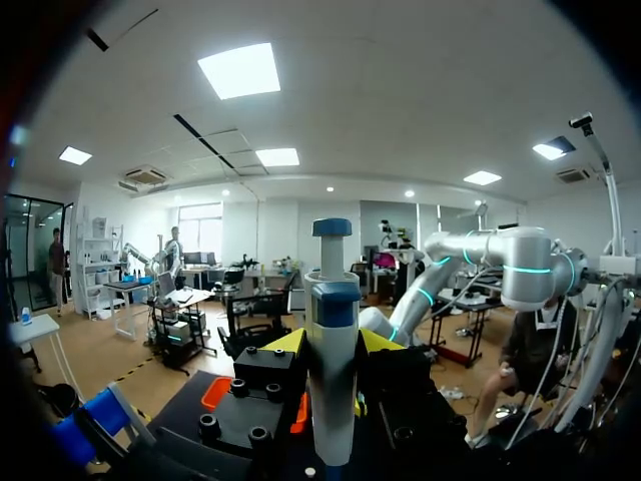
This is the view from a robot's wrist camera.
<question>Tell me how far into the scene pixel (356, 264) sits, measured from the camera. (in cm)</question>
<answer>491.1 centimetres</answer>
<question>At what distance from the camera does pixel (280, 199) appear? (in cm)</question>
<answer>517.1 centimetres</answer>
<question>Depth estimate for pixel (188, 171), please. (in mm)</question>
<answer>2979 millimetres</answer>
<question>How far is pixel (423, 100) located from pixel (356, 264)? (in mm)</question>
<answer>3828 millimetres</answer>
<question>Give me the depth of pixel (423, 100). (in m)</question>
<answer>1.510 metres</answer>
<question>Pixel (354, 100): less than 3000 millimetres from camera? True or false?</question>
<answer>true</answer>
